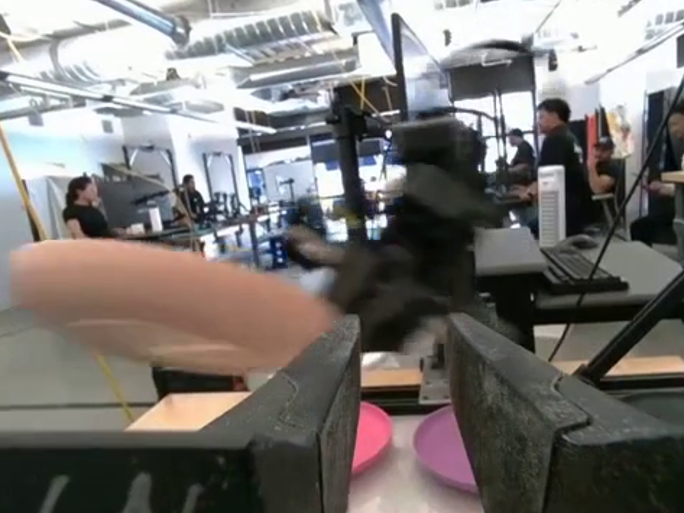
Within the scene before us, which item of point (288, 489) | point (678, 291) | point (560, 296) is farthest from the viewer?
point (560, 296)

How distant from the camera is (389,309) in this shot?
12.09 inches

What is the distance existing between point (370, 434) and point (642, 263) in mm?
864

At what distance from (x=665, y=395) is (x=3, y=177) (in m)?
6.369

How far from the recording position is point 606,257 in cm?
120.7

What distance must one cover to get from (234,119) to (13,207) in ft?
8.702

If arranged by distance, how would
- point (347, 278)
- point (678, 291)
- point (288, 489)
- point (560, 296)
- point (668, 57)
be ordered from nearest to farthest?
point (288, 489) → point (347, 278) → point (678, 291) → point (560, 296) → point (668, 57)

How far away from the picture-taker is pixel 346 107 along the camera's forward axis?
3.605 feet

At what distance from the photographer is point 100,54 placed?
4284mm

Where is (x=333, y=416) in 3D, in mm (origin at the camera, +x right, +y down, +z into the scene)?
(-1, 24, 70)

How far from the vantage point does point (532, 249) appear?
1.100 metres

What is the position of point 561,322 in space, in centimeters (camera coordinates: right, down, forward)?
(46.3, 14.0, 96.2)

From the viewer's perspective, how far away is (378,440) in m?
0.630

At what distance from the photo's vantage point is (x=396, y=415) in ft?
2.365

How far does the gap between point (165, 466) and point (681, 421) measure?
0.728 meters

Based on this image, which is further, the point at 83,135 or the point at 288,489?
the point at 83,135

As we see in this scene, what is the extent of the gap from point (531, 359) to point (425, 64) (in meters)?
1.174

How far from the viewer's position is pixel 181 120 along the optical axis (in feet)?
17.422

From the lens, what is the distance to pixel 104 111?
538.4 centimetres

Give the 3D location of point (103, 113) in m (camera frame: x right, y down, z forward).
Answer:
(-2.688, -1.614, 5.381)

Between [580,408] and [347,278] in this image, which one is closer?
[580,408]

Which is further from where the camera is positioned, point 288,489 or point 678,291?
point 678,291

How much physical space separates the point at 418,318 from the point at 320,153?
5090 mm
